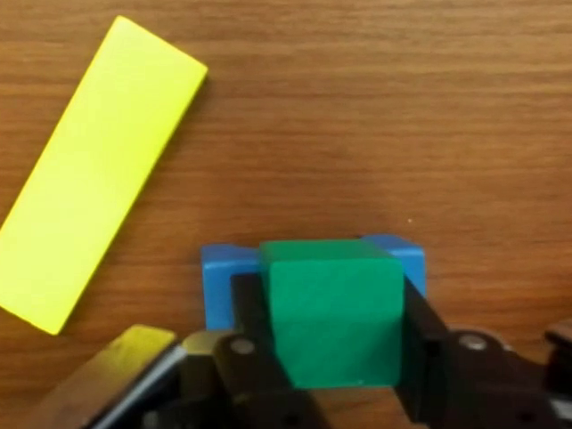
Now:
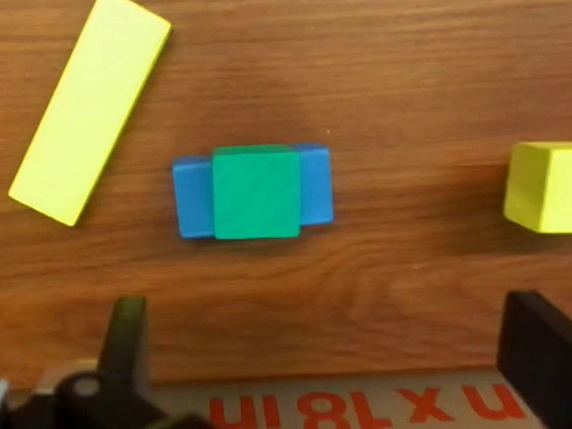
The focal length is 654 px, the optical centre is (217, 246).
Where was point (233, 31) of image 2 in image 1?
[289, 83]
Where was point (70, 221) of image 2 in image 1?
[54, 326]
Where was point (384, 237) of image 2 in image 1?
hidden
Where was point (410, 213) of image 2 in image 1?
[514, 334]
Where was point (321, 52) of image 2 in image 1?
[403, 116]
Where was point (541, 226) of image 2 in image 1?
out of view
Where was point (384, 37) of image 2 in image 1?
[489, 100]
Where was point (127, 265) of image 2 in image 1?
hidden
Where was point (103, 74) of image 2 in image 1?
[112, 129]
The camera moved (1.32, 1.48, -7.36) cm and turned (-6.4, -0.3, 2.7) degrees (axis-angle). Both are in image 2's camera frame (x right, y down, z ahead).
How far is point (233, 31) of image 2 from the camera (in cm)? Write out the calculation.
In image 1: (289, 83)
Lens distortion: small
Without the rotation = (289, 83) rotated by (6.4, 0.3, -2.7) degrees = (285, -1)
Shift in x = 285 - 233 = 52 px
Pixels from centre = 285 - 217 = 68 px
Depth = (focal length * move right - pixels from centre * move ahead) / shift = (654 * 1.32 - 68 * (-7.36)) / 52 = (863.28 - (-500.48)) / 52 = 1363.76 / 52 = 26.2 cm
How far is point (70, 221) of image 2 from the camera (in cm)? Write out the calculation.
In image 1: (54, 326)
Lens distortion: small
Without the rotation = (54, 326) rotated by (6.4, 0.3, -2.7) degrees = (61, 260)
Shift in y = 260 - 221 = 39 px
Pixels from centre = 260 - 246 = 14 px
Depth = (focal length * move down - pixels from centre * move ahead) / shift = (654 * 1.48 - 14 * (-7.36)) / 39 = (967.92 - (-103.04)) / 39 = 1070.96 / 39 = 27.5 cm
